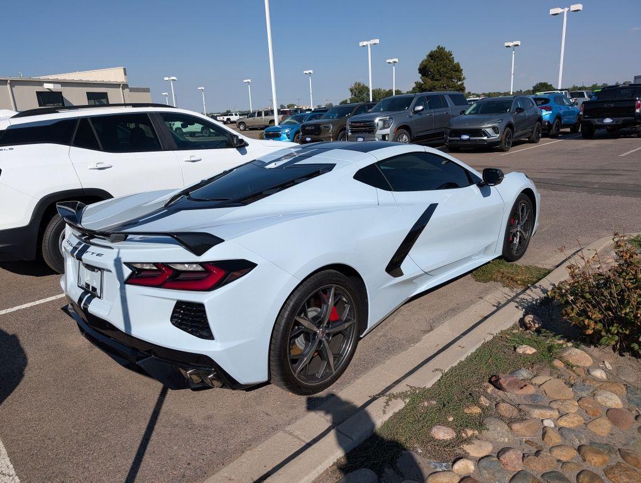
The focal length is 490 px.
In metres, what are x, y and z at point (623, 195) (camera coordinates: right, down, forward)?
(5.40, -0.81, 8.77)

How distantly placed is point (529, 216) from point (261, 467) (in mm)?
4246

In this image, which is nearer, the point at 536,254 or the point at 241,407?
the point at 241,407

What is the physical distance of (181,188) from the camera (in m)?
4.27

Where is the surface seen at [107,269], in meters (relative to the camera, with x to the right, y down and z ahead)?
(-1.22, 0.16, 2.81)

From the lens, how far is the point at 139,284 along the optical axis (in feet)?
8.82

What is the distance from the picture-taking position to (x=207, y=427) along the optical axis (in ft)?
9.52

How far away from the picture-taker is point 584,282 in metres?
3.60

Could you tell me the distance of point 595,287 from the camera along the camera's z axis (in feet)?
11.6

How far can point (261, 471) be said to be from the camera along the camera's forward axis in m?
2.45

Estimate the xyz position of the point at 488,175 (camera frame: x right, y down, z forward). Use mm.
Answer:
(1576, -622, 4609)

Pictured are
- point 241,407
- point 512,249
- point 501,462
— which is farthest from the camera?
point 512,249

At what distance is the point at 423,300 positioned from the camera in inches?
183

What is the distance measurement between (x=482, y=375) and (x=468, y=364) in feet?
0.43

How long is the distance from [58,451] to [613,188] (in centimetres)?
1001

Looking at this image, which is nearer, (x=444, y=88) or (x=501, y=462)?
(x=501, y=462)

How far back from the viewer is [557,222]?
23.5 ft

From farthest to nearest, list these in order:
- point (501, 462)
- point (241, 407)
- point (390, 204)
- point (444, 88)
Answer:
point (444, 88), point (390, 204), point (241, 407), point (501, 462)

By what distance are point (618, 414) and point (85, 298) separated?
3.24 m

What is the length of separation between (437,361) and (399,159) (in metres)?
1.74

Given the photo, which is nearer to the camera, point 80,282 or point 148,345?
point 148,345

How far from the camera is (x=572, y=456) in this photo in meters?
2.49

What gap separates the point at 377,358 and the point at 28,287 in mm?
4025
